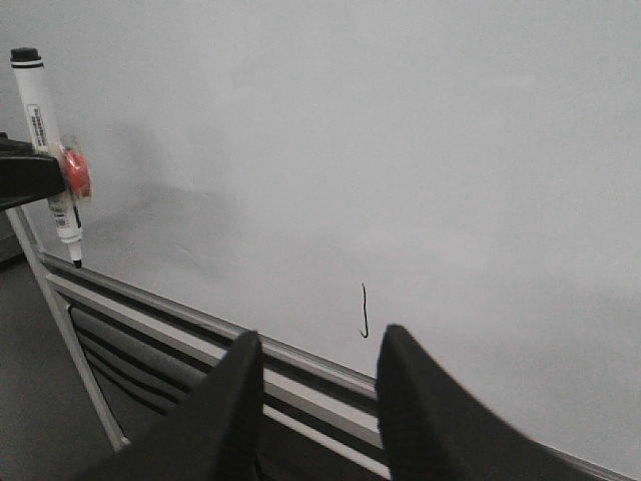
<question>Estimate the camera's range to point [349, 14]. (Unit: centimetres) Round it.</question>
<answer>27</answer>
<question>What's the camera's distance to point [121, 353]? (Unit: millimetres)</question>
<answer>718</answer>
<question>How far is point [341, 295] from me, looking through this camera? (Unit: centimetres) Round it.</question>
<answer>37</answer>
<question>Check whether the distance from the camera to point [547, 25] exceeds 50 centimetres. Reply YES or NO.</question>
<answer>NO</answer>
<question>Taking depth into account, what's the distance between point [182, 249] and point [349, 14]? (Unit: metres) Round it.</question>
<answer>0.30</answer>
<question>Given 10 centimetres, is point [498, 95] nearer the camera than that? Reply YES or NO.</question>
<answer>NO</answer>
